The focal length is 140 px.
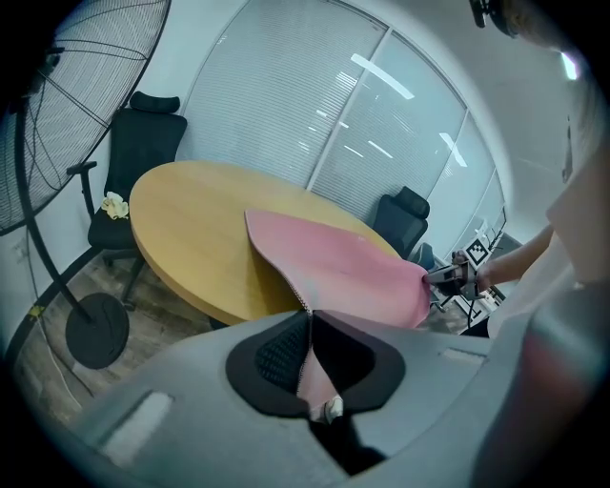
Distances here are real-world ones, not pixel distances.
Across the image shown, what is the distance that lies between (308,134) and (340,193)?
0.493 meters

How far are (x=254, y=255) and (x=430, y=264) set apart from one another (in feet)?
6.180

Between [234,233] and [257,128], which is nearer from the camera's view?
[234,233]

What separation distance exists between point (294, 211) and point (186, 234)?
315 mm

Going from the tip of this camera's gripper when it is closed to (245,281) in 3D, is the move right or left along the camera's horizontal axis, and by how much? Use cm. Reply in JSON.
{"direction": "left", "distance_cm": 7.5}

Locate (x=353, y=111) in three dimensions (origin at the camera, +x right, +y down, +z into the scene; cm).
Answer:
(33.5, -91.6, 77.7)

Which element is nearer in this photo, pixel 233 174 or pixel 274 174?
pixel 233 174

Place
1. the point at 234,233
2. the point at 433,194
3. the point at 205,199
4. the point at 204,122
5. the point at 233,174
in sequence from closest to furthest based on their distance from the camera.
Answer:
the point at 234,233, the point at 205,199, the point at 233,174, the point at 204,122, the point at 433,194

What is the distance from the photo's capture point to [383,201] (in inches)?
42.90

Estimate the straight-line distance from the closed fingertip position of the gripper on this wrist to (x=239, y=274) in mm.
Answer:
96

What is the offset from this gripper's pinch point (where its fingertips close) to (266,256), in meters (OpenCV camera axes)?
(-0.060, -0.032, 0.080)

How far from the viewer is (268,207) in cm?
36.9

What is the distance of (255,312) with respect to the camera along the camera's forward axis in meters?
0.127

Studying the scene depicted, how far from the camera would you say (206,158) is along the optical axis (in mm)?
849

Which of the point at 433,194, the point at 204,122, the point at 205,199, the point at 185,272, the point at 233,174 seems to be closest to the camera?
the point at 185,272

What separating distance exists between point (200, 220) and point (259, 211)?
140mm

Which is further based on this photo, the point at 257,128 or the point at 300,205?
the point at 257,128

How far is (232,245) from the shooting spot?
0.620 feet

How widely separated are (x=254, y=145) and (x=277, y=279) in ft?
3.392

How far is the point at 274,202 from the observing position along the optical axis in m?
0.426

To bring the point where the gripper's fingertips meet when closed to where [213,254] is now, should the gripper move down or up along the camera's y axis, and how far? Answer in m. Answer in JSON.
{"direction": "up", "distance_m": 0.037}

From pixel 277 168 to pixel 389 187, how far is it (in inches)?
36.37

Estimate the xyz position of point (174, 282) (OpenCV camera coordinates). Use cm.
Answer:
(-12.8, 4.1, 11.0)

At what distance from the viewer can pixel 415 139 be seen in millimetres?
877

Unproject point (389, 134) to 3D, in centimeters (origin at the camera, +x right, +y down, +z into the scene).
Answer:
(64.6, -82.2, 86.6)

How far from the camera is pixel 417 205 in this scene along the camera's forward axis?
105.9 cm

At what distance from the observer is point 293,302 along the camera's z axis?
0.509 feet
